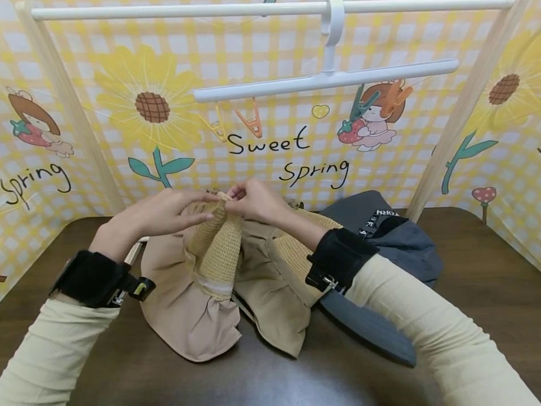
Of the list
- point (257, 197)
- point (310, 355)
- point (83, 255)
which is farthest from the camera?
point (310, 355)

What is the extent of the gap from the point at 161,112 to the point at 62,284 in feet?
1.079

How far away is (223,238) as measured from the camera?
1.332 feet

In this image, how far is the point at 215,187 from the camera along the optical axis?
599mm

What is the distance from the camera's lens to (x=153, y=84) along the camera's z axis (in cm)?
42.6

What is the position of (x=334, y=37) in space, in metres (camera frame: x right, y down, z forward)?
(0.079, -0.228, 0.345)

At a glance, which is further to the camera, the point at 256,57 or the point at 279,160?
the point at 279,160

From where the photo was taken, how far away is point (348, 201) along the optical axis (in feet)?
2.250

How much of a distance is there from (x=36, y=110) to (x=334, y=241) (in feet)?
1.758

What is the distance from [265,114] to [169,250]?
33.4cm

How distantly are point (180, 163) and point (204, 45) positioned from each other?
0.789 ft

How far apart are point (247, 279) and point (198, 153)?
0.281 m

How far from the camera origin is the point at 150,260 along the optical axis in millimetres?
516

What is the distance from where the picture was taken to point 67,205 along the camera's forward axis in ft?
2.086

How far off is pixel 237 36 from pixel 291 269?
410 mm

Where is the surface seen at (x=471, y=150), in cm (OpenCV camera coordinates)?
(42.8, -12.4, 61.1)

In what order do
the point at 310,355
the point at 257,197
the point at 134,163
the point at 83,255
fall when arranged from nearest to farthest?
the point at 83,255, the point at 257,197, the point at 310,355, the point at 134,163

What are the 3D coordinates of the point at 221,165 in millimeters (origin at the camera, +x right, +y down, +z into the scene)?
(-100, -85, 560)

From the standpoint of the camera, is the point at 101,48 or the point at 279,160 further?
the point at 279,160

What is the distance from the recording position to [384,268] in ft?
0.961

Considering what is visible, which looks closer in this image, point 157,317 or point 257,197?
point 257,197

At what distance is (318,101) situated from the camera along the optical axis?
19.38 inches

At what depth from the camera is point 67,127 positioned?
0.460 m
